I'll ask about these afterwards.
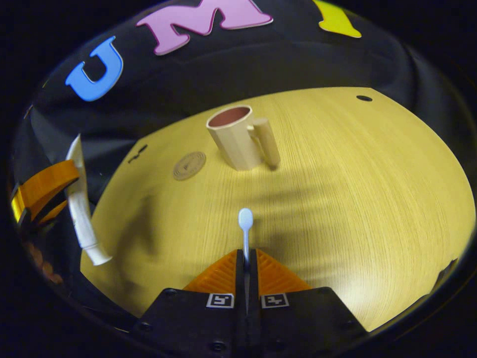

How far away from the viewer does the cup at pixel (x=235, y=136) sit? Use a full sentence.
The z-distance from the camera to the cup at pixel (x=235, y=136) is 8.9 inches.
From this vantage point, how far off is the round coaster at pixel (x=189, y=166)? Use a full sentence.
In camera coordinates, the round coaster at pixel (x=189, y=166) has a depth of 14.0 inches.
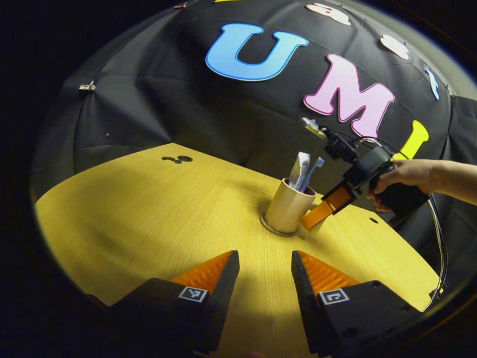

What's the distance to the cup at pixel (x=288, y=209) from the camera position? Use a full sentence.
The camera is separated from the cup at pixel (x=288, y=209) by 10.8 inches.
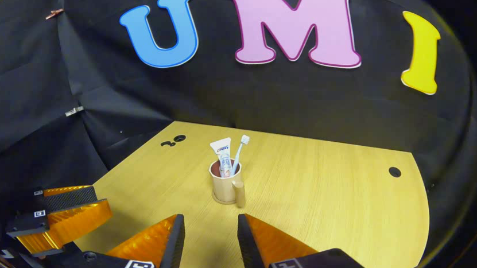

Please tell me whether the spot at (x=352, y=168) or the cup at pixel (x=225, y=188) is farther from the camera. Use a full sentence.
Of the spot at (x=352, y=168) and the cup at pixel (x=225, y=188), the more remote from the camera is the spot at (x=352, y=168).
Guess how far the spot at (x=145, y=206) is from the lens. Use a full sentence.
The spot at (x=145, y=206) lies at roughly 17.6 inches from the camera.
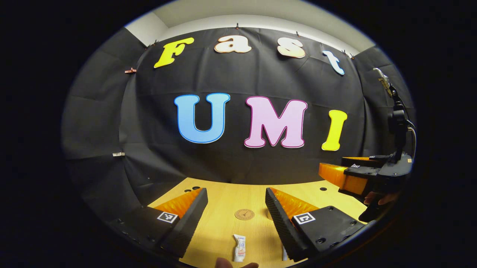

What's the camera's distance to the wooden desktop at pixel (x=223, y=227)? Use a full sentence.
Relative to the camera, the wooden desktop at pixel (x=223, y=227) sits at a depth of 13.8 inches.
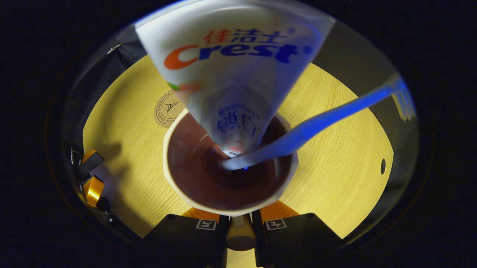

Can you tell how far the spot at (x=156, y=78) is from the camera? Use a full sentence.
The distance between the lens and the spot at (x=156, y=78) is 8.5 inches.
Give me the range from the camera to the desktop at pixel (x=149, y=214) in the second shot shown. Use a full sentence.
The scene depth at the desktop at pixel (x=149, y=214) in the second shot shown is 8.9 inches.
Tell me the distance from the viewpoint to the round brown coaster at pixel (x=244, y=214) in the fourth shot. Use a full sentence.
The range from the camera to the round brown coaster at pixel (x=244, y=214) in the fourth shot is 17.5 inches.
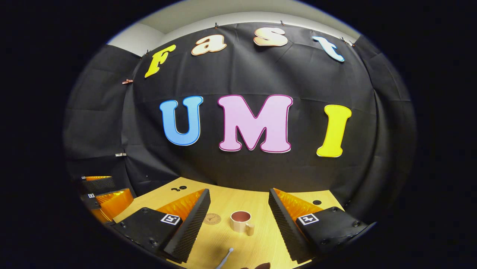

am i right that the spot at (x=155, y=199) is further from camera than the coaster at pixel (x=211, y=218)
yes
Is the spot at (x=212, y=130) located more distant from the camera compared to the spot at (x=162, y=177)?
no
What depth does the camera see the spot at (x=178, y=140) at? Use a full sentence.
The range from the camera to the spot at (x=178, y=140) is 25.9 inches.
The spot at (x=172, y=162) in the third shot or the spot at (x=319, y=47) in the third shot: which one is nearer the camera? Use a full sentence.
Of the spot at (x=319, y=47) in the third shot and the spot at (x=172, y=162) in the third shot, the one nearer the lens is the spot at (x=319, y=47) in the third shot.
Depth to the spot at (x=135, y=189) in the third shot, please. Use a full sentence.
In camera coordinates, the spot at (x=135, y=189) in the third shot has a depth of 20.2 inches.
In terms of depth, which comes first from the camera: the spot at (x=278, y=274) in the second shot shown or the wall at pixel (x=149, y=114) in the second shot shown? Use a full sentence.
Out of the spot at (x=278, y=274) in the second shot shown and the wall at pixel (x=149, y=114) in the second shot shown, closest to the camera is the spot at (x=278, y=274) in the second shot shown.
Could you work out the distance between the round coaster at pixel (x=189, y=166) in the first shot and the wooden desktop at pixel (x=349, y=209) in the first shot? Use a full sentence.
From the round coaster at pixel (x=189, y=166) in the first shot to the wooden desktop at pixel (x=349, y=209) in the first shot it is 12.9 inches.
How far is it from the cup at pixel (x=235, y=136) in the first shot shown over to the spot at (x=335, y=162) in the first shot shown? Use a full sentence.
The cup at pixel (x=235, y=136) in the first shot shown and the spot at (x=335, y=162) in the first shot shown are 6.4 inches apart.
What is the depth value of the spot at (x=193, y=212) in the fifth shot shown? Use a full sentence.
Measured from the camera, the spot at (x=193, y=212) in the fifth shot shown is 3.1 inches away.
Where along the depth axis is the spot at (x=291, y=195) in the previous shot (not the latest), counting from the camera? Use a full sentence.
The distance between the camera and the spot at (x=291, y=195) in the previous shot (not the latest) comes out to 5.4 inches.
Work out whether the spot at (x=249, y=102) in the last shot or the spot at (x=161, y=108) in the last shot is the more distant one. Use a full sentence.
Comparing how far the spot at (x=249, y=102) in the last shot and the spot at (x=161, y=108) in the last shot are from the camera, the farther is the spot at (x=161, y=108) in the last shot.
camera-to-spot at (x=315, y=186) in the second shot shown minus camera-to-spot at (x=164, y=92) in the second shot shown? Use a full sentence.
The front-to-back separation from the spot at (x=164, y=92) in the second shot shown back to the spot at (x=315, y=186) in the second shot shown is 5.6 inches.
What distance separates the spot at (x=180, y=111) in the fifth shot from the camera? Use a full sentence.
The spot at (x=180, y=111) in the fifth shot lies at roughly 7.1 inches from the camera.
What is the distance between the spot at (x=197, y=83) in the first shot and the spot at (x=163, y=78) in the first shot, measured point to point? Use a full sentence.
The Euclidean distance from the spot at (x=197, y=83) in the first shot to the spot at (x=163, y=78) in the first shot measures 4.9 inches.
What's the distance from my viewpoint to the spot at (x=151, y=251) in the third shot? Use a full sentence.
The depth of the spot at (x=151, y=251) in the third shot is 3.1 inches.
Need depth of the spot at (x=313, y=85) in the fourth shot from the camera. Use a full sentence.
Measured from the camera, the spot at (x=313, y=85) in the fourth shot is 21.6 inches away.
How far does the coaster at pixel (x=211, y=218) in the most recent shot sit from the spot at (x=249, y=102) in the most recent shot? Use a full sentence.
From the spot at (x=249, y=102) in the most recent shot to the coaster at pixel (x=211, y=218) in the most recent shot it is 25.5 inches.
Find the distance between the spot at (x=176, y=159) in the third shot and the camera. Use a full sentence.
The spot at (x=176, y=159) in the third shot appears at a camera distance of 25.3 inches.
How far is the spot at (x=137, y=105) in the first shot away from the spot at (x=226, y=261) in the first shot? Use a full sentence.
Taking depth into account, the spot at (x=137, y=105) in the first shot and the spot at (x=226, y=261) in the first shot are 26.5 inches apart.
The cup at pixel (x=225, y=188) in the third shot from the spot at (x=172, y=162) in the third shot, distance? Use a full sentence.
The estimated distance from the spot at (x=172, y=162) in the third shot to the cup at pixel (x=225, y=188) in the third shot is 11.7 inches.
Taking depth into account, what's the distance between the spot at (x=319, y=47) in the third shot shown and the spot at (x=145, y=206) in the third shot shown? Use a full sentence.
Going straight from the spot at (x=319, y=47) in the third shot shown to the spot at (x=145, y=206) in the third shot shown covers 27.4 inches.
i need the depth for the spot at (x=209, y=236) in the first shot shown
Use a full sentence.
The distance between the lens and the spot at (x=209, y=236) in the first shot shown is 8.5 inches.
